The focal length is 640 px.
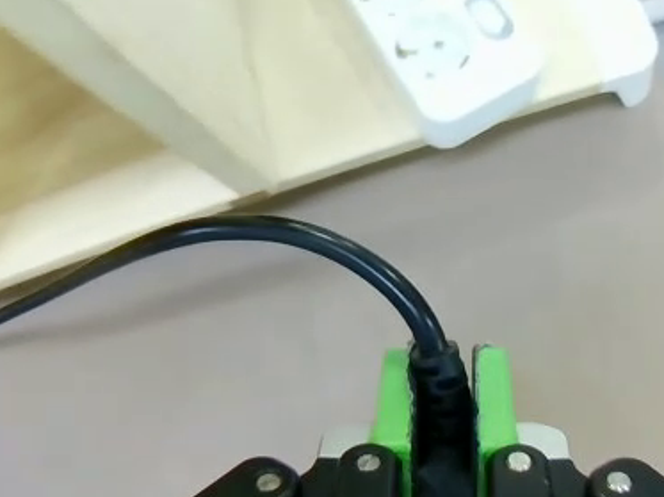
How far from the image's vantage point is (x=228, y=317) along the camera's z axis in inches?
15.76

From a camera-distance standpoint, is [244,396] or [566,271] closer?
[566,271]

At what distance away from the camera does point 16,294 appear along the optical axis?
1.421 ft

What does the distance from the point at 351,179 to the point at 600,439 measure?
22.0cm

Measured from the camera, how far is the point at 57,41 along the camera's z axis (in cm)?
15.8

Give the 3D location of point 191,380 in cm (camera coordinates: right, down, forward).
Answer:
(-9.0, 8.3, 39.9)

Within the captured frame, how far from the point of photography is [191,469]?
0.39m

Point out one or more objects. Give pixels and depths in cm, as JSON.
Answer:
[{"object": "power strip", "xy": [426, 0], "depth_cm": 30.9}]

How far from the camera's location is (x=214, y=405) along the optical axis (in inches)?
15.51

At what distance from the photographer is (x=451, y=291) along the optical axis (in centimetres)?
37.7

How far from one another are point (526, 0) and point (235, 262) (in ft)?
0.78

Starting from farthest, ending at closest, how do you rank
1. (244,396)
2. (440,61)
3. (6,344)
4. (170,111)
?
1. (6,344)
2. (244,396)
3. (440,61)
4. (170,111)

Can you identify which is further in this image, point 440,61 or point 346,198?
point 346,198

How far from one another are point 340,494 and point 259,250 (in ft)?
1.03

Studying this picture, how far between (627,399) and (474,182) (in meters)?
0.16

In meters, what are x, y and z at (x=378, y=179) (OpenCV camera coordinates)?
(0.028, -0.043, 0.396)

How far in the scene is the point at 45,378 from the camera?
420 millimetres

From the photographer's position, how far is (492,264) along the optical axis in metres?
0.37
